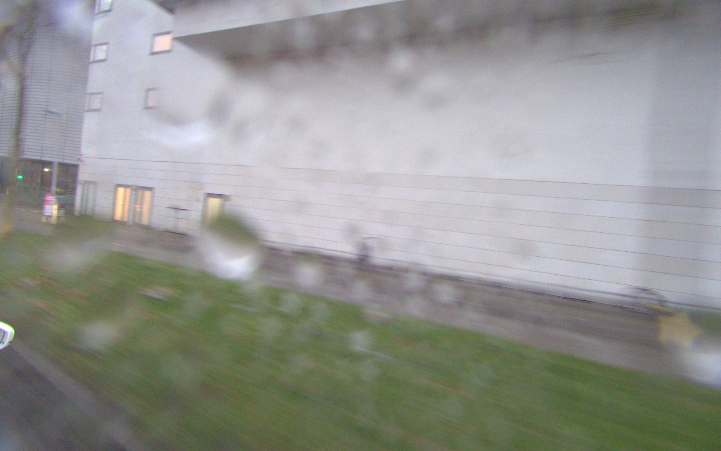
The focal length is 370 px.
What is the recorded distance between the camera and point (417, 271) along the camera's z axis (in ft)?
44.0

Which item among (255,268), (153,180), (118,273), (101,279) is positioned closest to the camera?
(101,279)

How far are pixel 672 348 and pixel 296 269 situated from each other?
9.15m

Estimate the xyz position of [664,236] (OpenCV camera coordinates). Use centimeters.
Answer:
(848, 3, 1040)

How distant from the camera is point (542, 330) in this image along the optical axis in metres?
6.67

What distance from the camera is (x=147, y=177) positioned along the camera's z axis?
66.8 ft

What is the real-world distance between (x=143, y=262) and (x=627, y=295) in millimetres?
12719

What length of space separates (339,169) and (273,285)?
28.8 feet

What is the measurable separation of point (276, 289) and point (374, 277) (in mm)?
4880

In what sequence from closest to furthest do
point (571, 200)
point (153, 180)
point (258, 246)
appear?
point (571, 200)
point (258, 246)
point (153, 180)

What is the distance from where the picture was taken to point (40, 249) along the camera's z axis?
8.35 m

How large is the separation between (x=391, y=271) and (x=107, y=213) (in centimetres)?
1821

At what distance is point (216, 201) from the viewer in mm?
18034

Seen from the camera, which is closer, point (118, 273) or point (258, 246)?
point (118, 273)

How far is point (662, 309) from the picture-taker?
885 centimetres

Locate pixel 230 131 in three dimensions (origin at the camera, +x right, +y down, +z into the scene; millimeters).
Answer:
(-6354, -4790, 17799)

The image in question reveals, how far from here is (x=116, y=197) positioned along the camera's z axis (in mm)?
21534

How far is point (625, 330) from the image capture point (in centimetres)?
761

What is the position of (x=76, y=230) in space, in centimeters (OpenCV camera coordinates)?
(-1177, -21, 1527)

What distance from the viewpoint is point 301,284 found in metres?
8.68

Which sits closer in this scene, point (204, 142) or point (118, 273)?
point (118, 273)

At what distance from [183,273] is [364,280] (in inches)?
187

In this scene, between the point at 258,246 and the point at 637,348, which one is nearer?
the point at 637,348
